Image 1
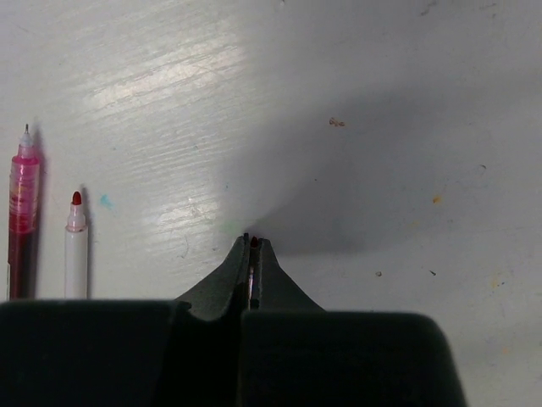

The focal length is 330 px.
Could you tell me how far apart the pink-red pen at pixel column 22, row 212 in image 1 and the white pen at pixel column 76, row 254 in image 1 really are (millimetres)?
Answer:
28 millimetres
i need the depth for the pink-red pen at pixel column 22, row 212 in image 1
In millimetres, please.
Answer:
140 millimetres
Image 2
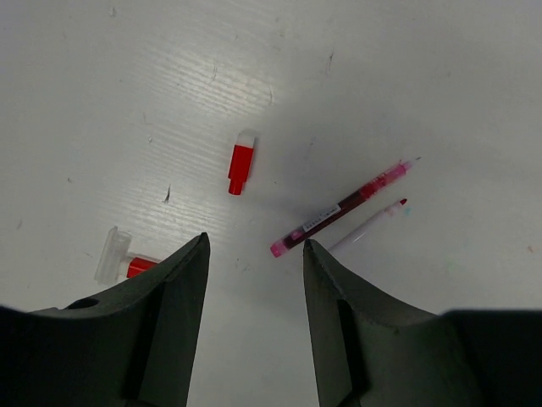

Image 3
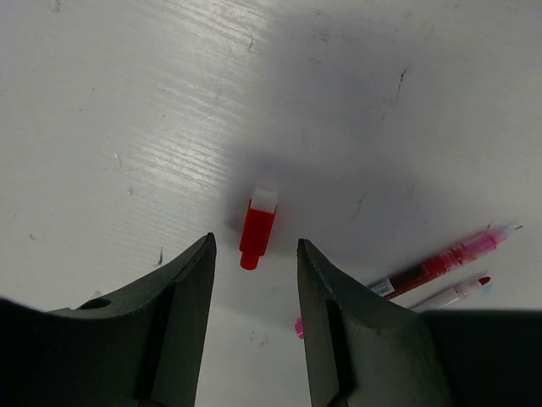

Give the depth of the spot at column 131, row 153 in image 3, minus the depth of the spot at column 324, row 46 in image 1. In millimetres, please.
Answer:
37 millimetres
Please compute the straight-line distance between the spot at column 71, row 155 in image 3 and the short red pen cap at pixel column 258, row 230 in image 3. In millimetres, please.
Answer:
96 millimetres
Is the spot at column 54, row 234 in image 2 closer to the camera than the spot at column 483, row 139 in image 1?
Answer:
No
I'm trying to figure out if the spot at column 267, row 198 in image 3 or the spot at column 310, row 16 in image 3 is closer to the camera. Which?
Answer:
The spot at column 310, row 16 in image 3
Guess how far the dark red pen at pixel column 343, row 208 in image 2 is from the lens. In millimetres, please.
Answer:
235 millimetres
